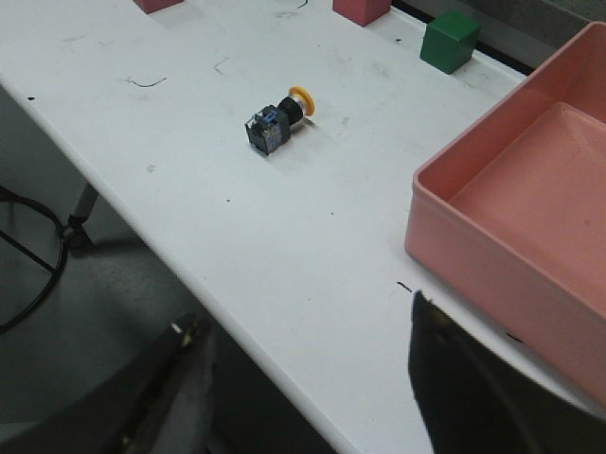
| the pink bin near 507,219 sideways correction | 8 inches to the right. |
| the pink bin near 507,219 depth value | 18 inches. |
